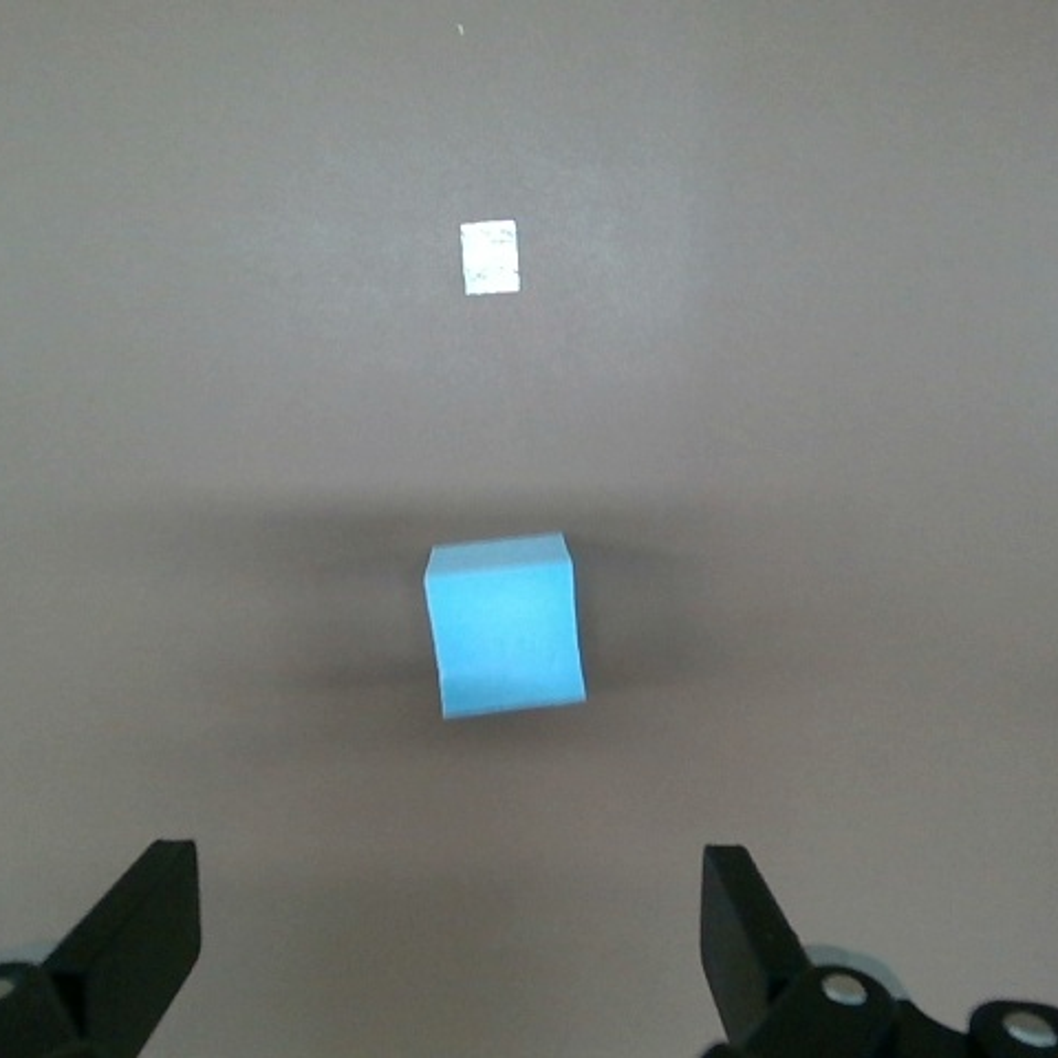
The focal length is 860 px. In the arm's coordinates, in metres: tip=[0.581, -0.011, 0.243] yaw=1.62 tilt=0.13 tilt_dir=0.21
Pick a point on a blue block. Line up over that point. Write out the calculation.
Blue block: at (497, 594)
Where the gripper would land: (471, 591)
Offset right in the picture ≈ 0.011 m
Offset up in the picture ≈ -0.002 m
Picture right, in the arm's axes = (cos(yaw), sin(yaw)) = (cos(1.62), sin(1.62)) = (-0.049, 0.999)
Picture up, in the arm's axes = (-sin(yaw), cos(yaw)) = (-0.999, -0.049)
Move = offset right · picture right + offset up · picture up = 0.011 · (-0.049, 0.999) + (-0.002) · (-0.999, -0.049) = (0.001, 0.011) m
Target = tip + move = (0.581, -0.011) + (0.001, 0.011) = (0.582, 0.000) m
Distance to move = √(0.001² + 0.011²) = 0.011 m
Lined up to begin with (within 0.02 m)? 0.011 < 0.02, so yes
